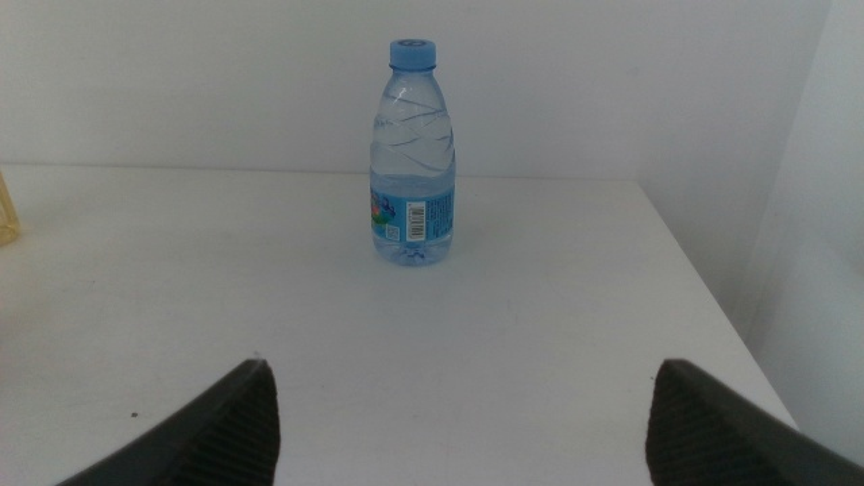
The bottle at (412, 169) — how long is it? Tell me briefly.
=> It's 16.6 centimeters long.
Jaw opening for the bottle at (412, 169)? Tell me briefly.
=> Somewhere near 6.3 centimeters.
